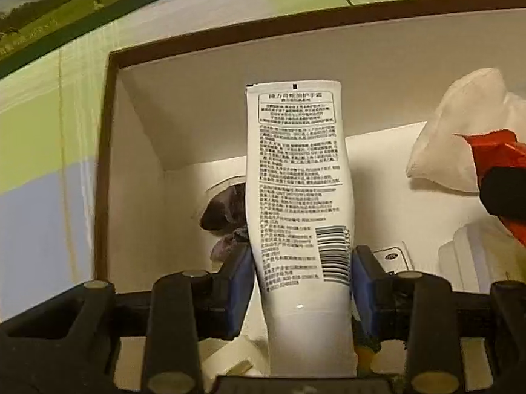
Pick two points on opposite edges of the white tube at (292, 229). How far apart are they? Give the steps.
Real span ≈ 3.6 cm
Endpoints: (249, 232), (352, 227)
Span in the image = √((352 − 249)² + (232 − 227)²) = 103 px
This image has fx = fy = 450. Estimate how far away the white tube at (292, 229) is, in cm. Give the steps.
Depth = focal length × real span ÷ span in the image = 450 × 3.6 ÷ 103 = 15.7 cm
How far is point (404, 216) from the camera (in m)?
0.295
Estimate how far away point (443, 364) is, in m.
0.066
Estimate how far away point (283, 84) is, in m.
0.199
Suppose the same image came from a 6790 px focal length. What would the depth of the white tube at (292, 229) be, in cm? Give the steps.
Depth = focal length × real span ÷ span in the image = 6790 × 3.6 ÷ 103 = 237.3 cm
